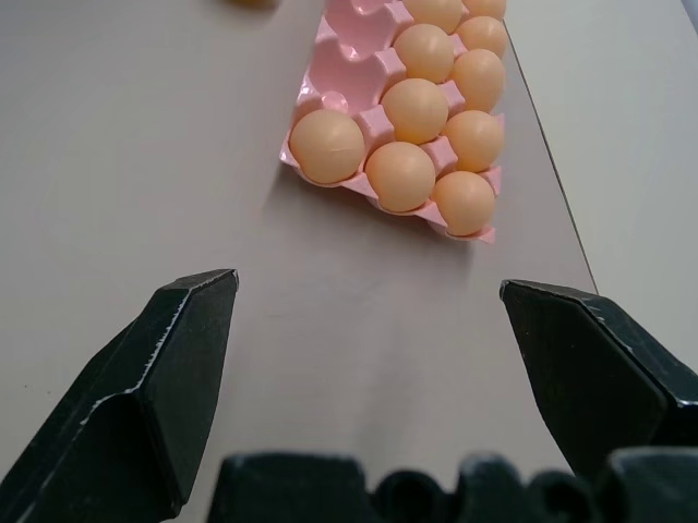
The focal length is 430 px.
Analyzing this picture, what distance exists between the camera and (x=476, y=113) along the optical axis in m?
0.269

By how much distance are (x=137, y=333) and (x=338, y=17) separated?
272 mm

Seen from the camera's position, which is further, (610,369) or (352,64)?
(352,64)

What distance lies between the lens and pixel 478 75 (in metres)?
0.279

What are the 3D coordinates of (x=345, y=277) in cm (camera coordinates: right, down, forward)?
(0.0, 0.9, 22.7)

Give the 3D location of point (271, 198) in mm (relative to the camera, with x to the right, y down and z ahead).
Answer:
(-40, -33, 231)

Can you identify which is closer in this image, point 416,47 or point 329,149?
point 329,149

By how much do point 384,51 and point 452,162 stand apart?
0.079 metres

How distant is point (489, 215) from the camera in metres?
0.246

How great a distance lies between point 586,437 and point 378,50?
26.7 centimetres

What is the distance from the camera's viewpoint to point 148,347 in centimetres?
6.2

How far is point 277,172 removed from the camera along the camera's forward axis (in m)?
0.240

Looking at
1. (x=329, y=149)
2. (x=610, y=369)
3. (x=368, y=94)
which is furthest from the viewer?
(x=368, y=94)

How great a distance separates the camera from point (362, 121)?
242 mm

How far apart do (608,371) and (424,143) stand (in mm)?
208

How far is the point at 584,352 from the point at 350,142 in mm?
170

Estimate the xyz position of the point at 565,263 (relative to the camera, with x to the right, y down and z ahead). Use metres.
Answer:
(0.154, 0.001, 0.304)

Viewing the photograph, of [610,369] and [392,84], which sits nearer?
[610,369]

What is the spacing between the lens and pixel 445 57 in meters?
0.267

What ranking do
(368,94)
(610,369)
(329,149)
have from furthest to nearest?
(368,94) → (329,149) → (610,369)

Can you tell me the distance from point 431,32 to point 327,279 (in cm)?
17.2

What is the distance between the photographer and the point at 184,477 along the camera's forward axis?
0.069 meters

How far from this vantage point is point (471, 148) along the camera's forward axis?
259 mm
